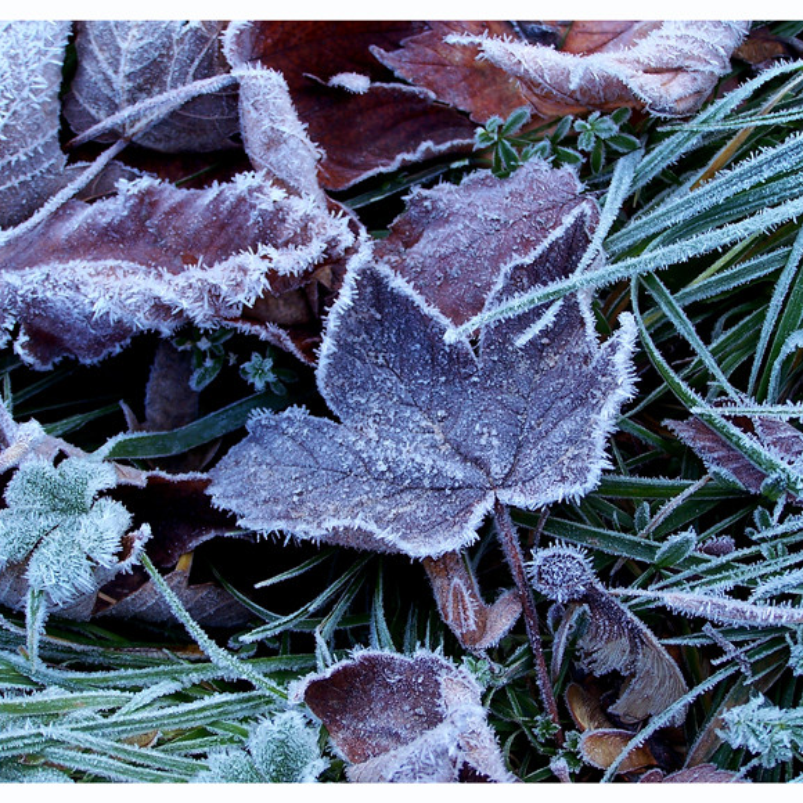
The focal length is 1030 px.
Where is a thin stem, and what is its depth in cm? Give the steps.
Pixel: (528, 612)
Opposite edges: (497, 499), (561, 742)
Size in pixels = sqrt((561 - 497)**2 + (742 - 499)**2) = 251 px
Physical size ~ 4.7 cm
Depth = focal length * physical size / size in pixels = 1030 * 4.7 / 251 = 19.3 cm
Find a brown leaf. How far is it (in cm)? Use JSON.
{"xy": [133, 269], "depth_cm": 20.1}
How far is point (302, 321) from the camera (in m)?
0.211
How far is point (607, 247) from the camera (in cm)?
20.7
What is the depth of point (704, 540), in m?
0.199
